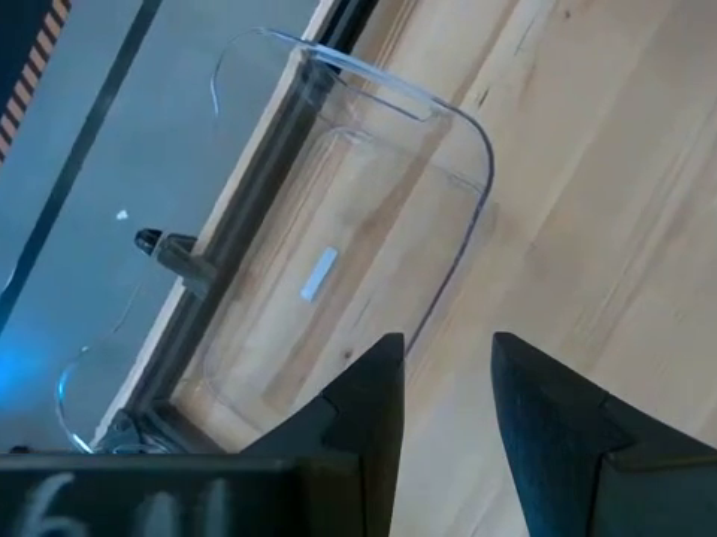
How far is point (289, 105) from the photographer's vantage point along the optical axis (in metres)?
0.360

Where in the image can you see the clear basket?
(332, 276)

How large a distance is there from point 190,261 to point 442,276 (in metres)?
0.184

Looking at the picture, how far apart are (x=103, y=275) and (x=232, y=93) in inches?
57.78

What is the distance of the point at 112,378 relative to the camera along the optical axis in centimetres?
39.6

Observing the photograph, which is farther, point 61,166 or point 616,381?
point 61,166

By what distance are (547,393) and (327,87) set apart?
330 millimetres

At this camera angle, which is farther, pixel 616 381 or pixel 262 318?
pixel 262 318

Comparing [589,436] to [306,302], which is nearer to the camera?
[589,436]

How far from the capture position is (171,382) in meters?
0.389

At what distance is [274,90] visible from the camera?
1.204 feet

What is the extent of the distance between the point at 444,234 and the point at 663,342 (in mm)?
148

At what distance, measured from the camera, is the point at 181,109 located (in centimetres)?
156.9

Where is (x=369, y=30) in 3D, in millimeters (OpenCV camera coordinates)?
(9, -174, 354)

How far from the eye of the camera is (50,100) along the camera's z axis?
1.800 meters

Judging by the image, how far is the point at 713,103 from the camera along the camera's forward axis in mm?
263

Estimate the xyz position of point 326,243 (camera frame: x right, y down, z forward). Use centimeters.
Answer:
(-2.2, -1.8, 35.4)

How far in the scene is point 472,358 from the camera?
306 millimetres
